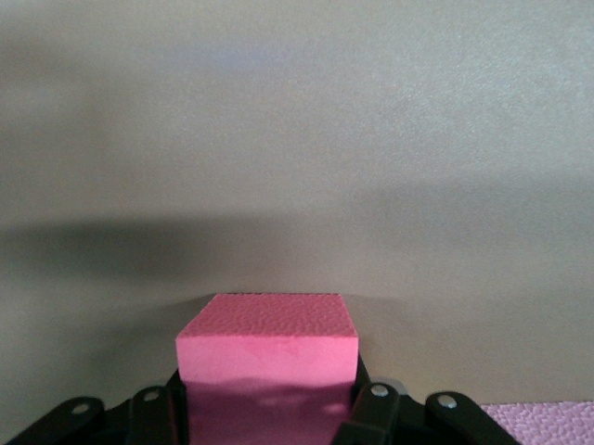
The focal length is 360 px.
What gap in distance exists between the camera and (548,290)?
6.71 inches

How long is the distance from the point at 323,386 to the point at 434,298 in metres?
0.085

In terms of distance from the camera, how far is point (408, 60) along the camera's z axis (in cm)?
15.7

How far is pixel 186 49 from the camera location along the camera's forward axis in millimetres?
161

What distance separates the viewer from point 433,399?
10.6 centimetres

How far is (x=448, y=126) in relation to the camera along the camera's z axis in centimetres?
16.1

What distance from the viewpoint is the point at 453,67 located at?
15.7 centimetres

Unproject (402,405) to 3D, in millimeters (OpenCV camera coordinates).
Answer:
(32, 57, 112)

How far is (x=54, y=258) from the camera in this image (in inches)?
7.14

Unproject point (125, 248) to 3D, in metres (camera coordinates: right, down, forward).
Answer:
(-0.087, 0.012, 0.178)

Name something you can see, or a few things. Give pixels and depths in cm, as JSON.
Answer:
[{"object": "pale pink block", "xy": [538, 423], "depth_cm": 17.1}, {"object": "deep pink block", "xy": [267, 349], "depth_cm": 11.3}]

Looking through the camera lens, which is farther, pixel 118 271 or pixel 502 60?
pixel 118 271

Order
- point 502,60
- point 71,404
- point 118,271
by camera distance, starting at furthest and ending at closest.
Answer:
point 118,271, point 502,60, point 71,404

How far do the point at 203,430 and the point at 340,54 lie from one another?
0.158 meters

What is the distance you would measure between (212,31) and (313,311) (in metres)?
0.130

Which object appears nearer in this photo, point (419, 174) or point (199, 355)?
point (199, 355)

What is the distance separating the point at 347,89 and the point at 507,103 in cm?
7.1

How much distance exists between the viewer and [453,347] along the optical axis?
0.582 ft
